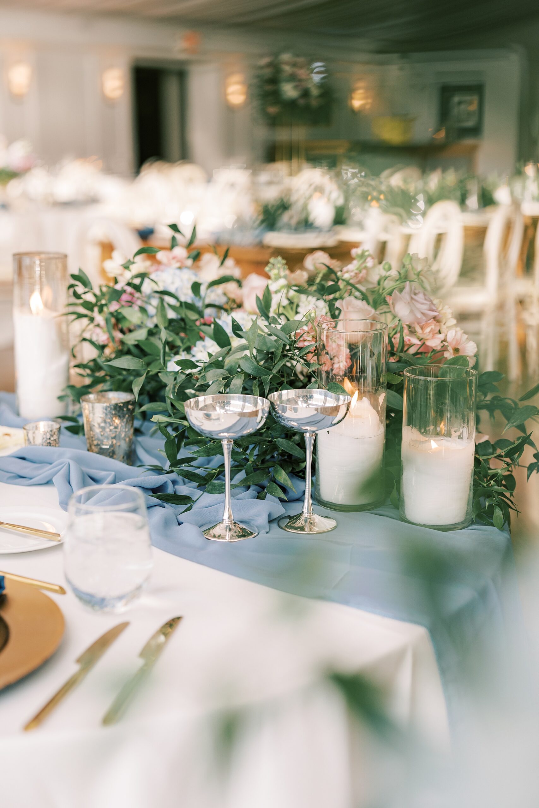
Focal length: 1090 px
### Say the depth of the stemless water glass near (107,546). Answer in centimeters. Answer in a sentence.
It's about 93.6 centimeters away.

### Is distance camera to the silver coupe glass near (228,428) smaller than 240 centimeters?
yes

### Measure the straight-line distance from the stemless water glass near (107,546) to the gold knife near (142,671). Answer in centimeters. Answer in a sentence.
I get 11.8 centimeters.

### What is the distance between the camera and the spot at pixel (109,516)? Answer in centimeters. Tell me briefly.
About 92.9 centimeters.

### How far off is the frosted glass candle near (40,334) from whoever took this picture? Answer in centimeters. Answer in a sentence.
It's 167.6 centimeters away.

